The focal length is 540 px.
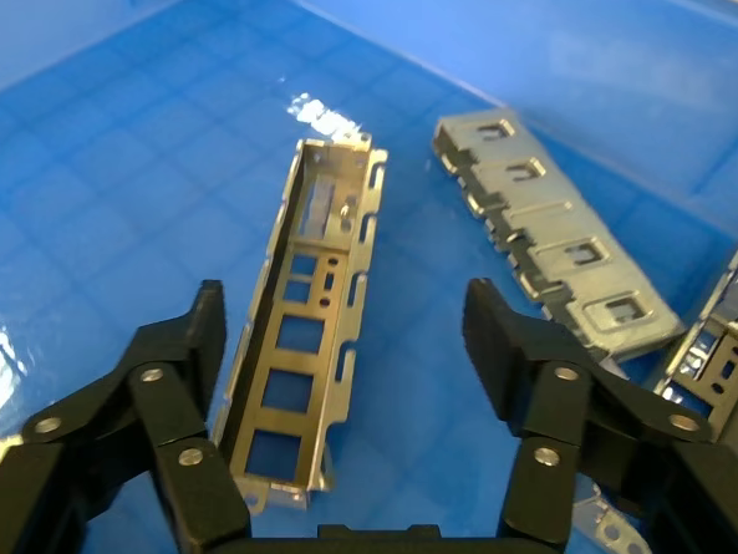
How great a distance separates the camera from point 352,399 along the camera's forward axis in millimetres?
163

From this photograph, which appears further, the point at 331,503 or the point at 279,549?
the point at 331,503

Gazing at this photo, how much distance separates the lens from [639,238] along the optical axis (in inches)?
8.31

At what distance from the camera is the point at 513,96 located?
0.780ft

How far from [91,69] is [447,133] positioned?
160 millimetres

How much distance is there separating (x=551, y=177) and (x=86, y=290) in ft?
0.551

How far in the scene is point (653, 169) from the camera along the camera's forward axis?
0.221 m

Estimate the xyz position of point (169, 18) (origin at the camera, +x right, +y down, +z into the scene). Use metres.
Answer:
(-0.098, -0.128, 0.259)

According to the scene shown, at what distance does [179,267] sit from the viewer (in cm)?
18.1

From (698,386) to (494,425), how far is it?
0.063m

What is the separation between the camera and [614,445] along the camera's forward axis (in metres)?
0.112

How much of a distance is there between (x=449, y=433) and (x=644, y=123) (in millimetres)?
140

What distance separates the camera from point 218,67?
24.1 cm

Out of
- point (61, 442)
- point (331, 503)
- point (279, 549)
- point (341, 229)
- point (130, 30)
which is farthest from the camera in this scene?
point (130, 30)

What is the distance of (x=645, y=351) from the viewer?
17.5cm

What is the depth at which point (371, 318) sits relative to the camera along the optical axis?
0.588ft

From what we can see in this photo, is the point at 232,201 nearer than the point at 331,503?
No

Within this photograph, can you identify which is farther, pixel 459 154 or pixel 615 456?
pixel 459 154

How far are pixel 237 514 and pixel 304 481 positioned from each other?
0.069 m

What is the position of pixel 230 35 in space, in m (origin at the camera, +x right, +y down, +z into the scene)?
(-0.067, -0.116, 0.255)

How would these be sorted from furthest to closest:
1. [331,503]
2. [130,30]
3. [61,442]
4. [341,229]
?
[130,30], [341,229], [331,503], [61,442]

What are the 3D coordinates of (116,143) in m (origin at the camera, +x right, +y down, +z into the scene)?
(-0.102, -0.054, 0.209)

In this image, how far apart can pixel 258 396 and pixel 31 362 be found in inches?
2.82
